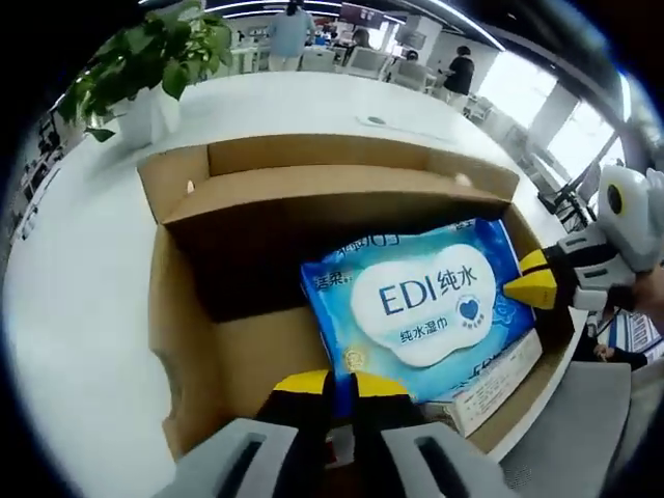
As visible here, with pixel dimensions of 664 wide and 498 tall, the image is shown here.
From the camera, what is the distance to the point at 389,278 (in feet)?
0.444

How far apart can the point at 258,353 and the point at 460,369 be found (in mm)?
140

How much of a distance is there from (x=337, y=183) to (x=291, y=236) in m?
0.045

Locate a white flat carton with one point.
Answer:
(497, 381)

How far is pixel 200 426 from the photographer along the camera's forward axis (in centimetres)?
6.6

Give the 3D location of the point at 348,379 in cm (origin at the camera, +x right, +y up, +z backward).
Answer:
(0.3, -6.3, -11.6)

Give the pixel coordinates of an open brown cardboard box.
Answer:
[187, 312]

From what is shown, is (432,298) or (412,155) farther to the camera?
(412,155)

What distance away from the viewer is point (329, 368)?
150 mm

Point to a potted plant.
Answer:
(146, 63)

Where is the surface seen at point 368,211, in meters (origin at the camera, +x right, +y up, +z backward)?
(0.016, 0.036, -0.131)

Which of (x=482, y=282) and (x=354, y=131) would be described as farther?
(x=354, y=131)

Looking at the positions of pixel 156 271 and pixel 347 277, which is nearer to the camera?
pixel 156 271

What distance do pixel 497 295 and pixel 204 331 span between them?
210 millimetres

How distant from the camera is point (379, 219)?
0.140 meters

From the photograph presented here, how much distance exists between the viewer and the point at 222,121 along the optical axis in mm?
296

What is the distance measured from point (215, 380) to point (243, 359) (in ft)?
0.101

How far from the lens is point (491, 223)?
0.145 metres

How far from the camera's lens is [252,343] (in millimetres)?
146

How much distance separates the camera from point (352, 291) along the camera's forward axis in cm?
13.3
